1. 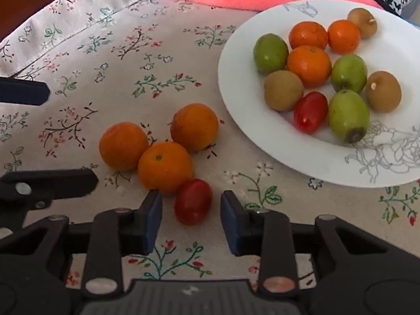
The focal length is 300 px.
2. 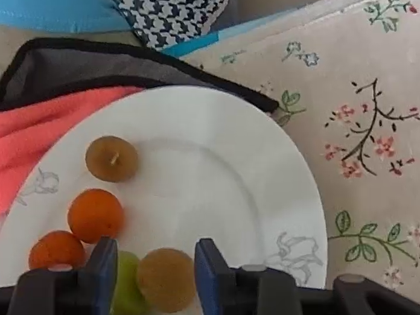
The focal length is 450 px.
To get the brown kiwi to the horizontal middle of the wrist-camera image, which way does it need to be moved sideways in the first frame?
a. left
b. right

a

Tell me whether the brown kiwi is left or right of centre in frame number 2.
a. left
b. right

a

